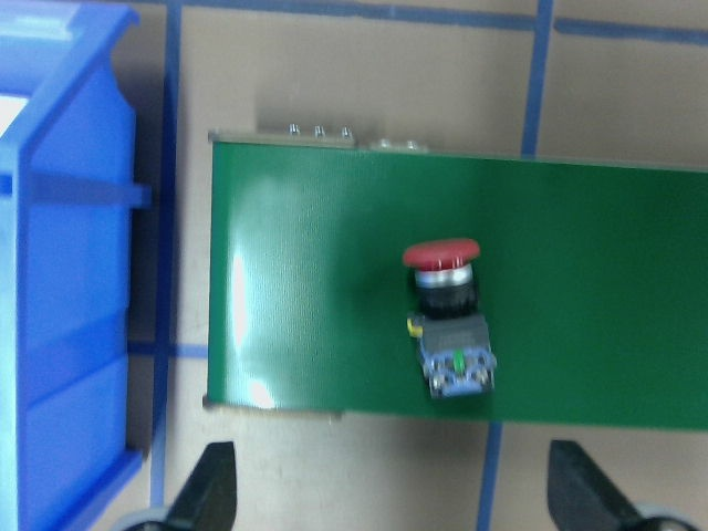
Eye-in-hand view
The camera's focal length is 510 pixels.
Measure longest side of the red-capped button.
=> Estimated 4.2 cm.
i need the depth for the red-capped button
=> Around 27.4 cm.
